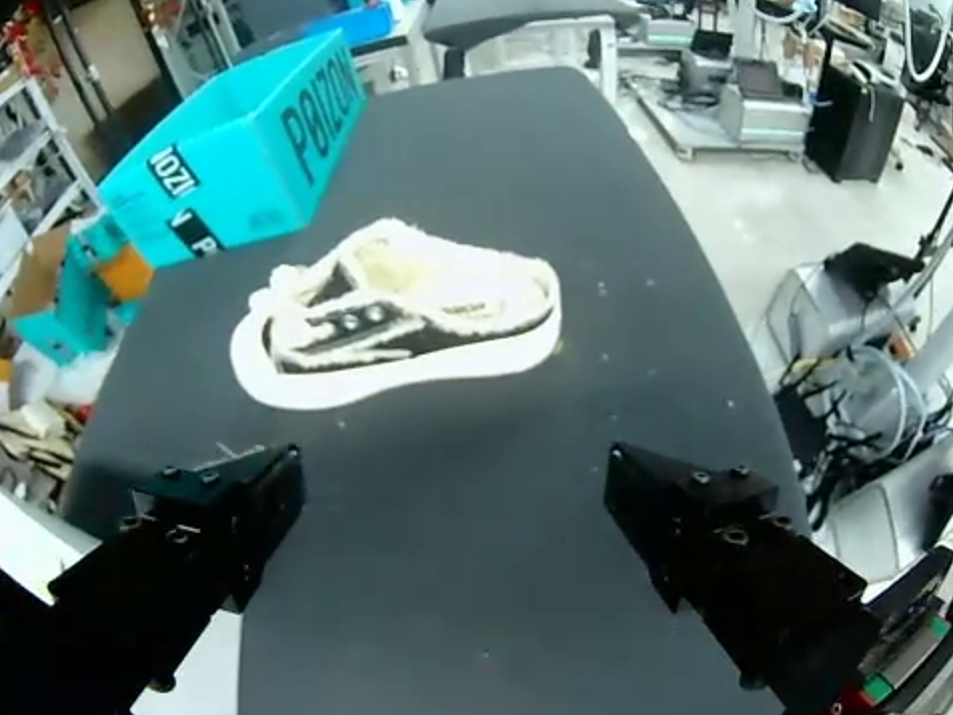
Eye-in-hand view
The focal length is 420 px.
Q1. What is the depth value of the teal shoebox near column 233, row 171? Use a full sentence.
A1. From the viewpoint of this photo, the teal shoebox near column 233, row 171 is 15.9 inches away.

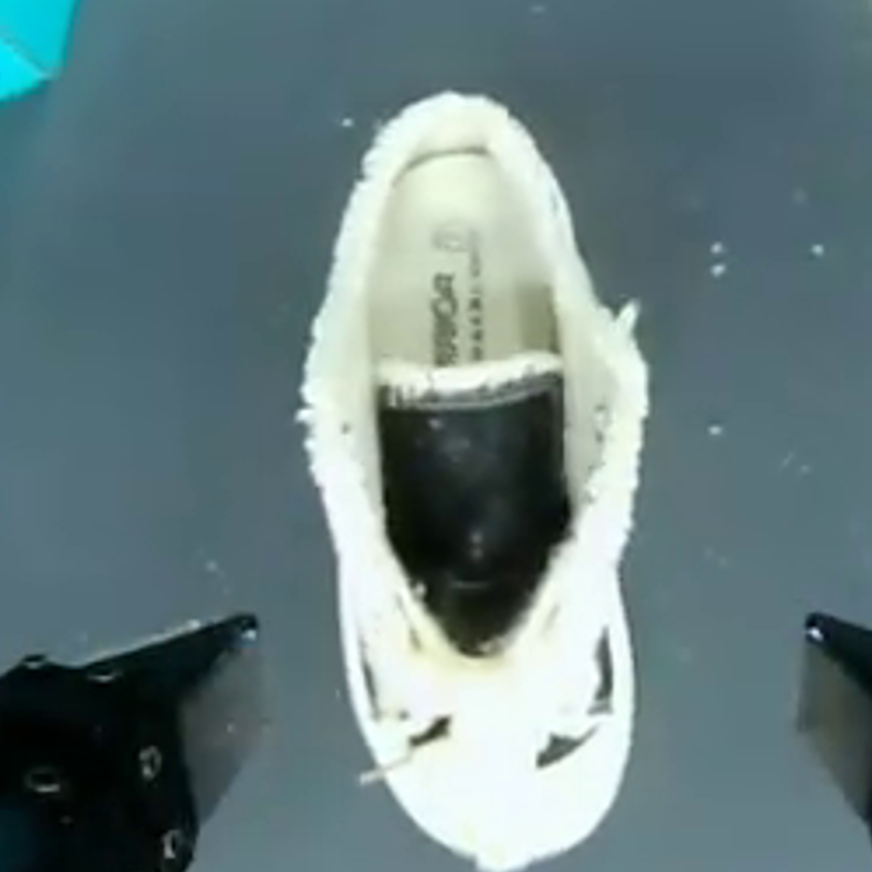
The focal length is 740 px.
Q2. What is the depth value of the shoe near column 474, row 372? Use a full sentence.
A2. From the viewpoint of this photo, the shoe near column 474, row 372 is 7.9 inches away.

